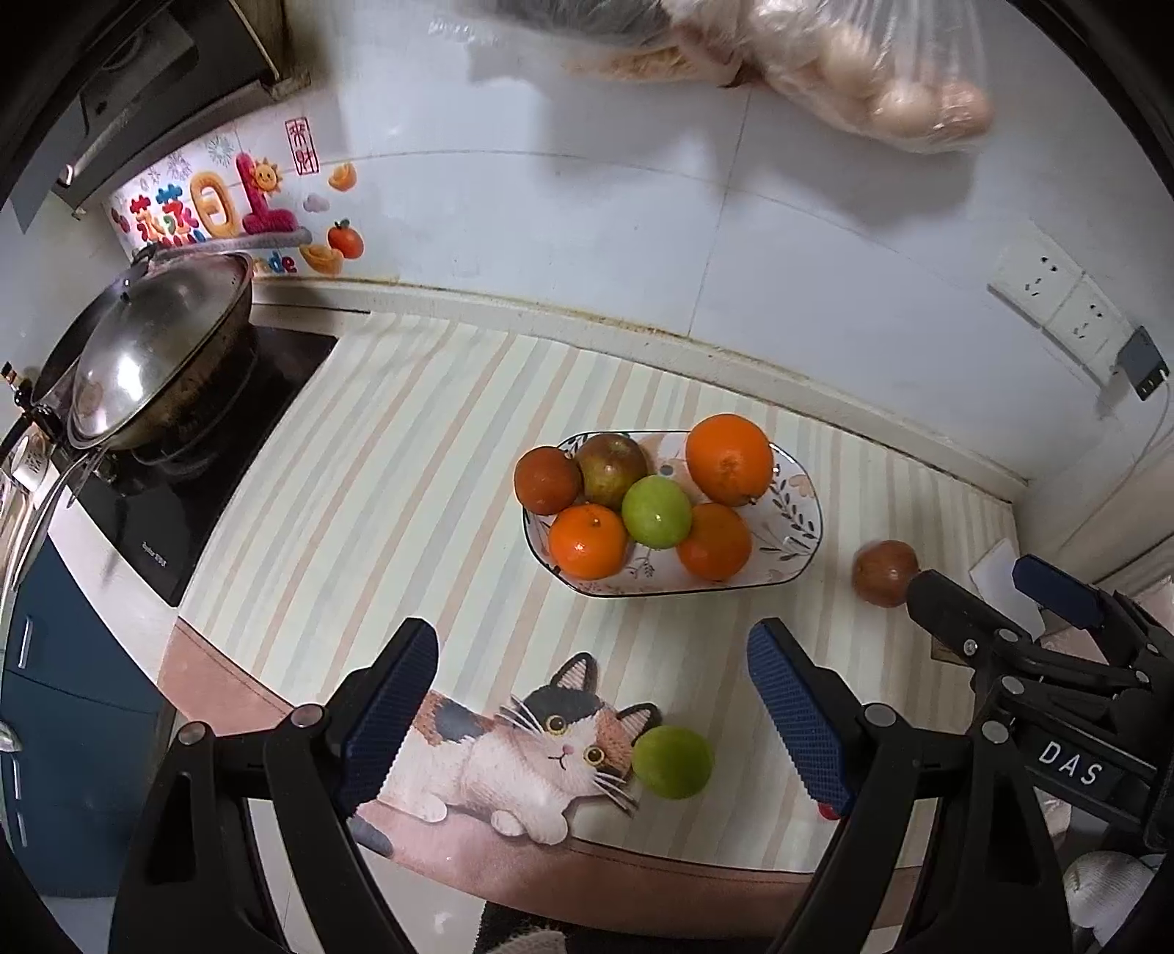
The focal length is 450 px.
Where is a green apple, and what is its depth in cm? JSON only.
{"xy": [658, 511], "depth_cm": 32.6}
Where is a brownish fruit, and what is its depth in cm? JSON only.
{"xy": [548, 481], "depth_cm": 34.3}
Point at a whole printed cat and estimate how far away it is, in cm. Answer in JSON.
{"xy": [556, 746], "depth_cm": 31.2}
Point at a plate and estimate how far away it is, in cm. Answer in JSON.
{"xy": [784, 521], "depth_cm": 40.4}
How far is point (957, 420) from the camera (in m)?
0.404
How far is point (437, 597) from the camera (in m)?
0.365
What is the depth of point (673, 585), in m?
0.363
